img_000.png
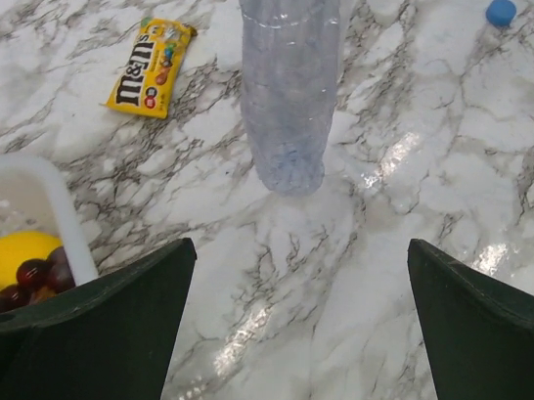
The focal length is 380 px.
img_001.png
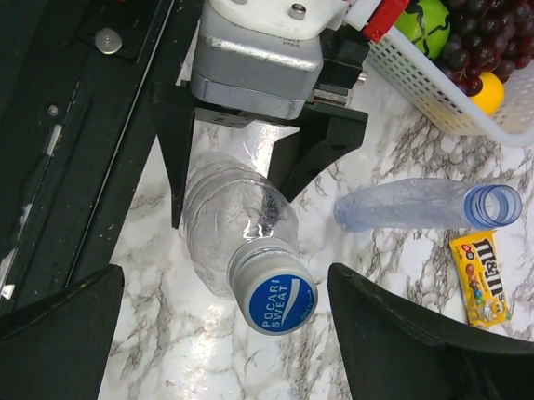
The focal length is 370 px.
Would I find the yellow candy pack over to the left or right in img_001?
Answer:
Right
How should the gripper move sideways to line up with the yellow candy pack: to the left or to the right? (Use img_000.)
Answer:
Left
